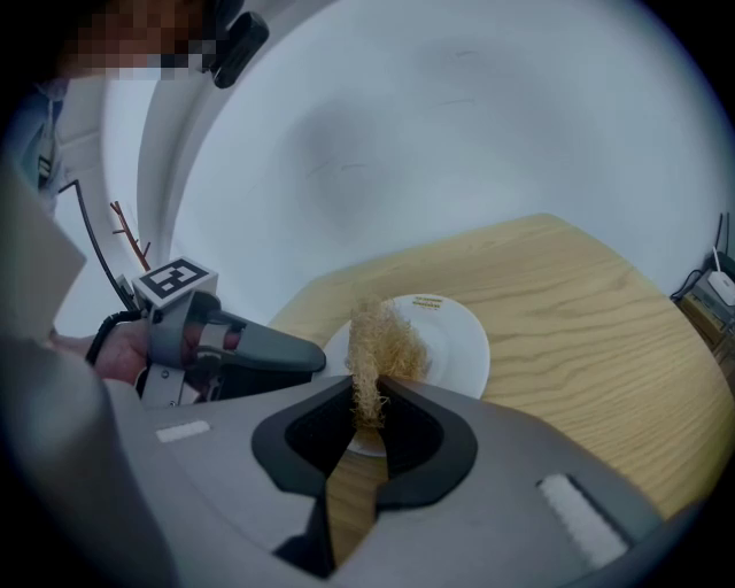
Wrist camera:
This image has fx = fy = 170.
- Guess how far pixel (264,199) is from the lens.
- 39 cm
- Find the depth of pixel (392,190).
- 31 cm
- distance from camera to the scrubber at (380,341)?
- 11 cm
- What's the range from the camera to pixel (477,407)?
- 6 cm
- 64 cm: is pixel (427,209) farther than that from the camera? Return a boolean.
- false
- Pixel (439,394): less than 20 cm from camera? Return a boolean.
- true
